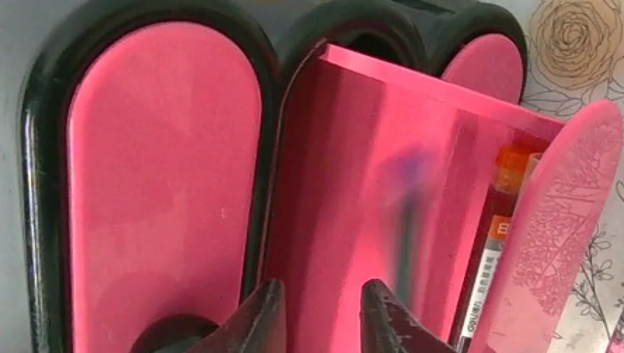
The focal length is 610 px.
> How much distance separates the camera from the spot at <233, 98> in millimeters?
about 155 mm
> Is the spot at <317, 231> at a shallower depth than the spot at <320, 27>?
no
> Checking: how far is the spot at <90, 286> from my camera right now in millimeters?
about 148 mm
